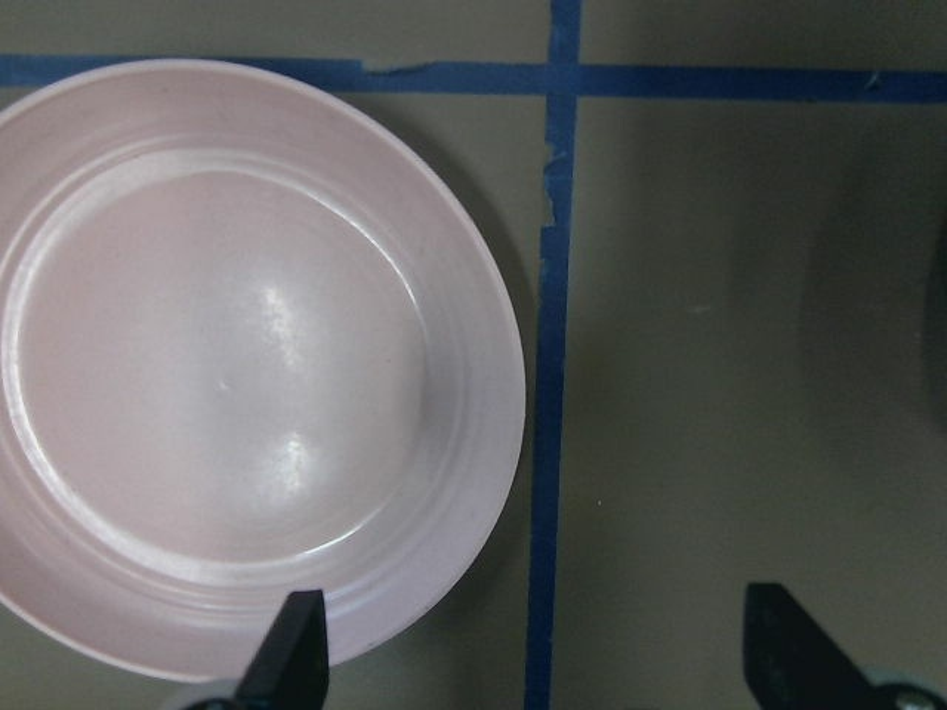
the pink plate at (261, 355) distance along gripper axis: 81 millimetres
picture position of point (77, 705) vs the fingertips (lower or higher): lower
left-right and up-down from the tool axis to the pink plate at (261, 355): 87 millimetres to the left / 49 millimetres up
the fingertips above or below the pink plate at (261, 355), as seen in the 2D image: below
